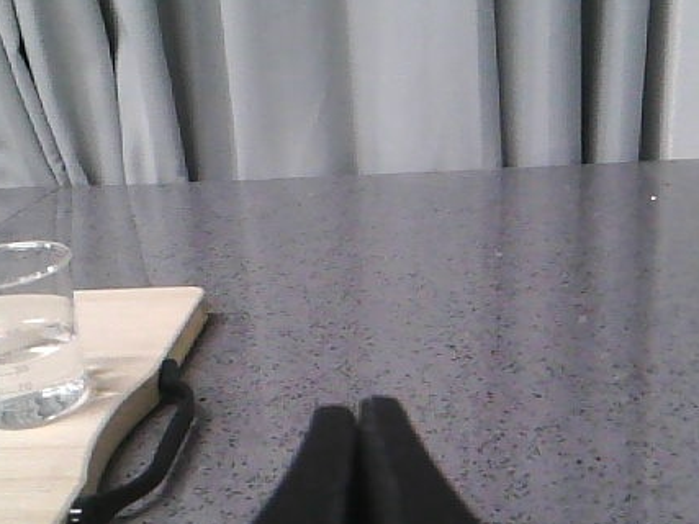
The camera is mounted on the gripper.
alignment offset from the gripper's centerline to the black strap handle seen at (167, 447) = 7.2 centimeters left, 10.7 centimeters down
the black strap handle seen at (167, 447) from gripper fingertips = 20.4 centimeters
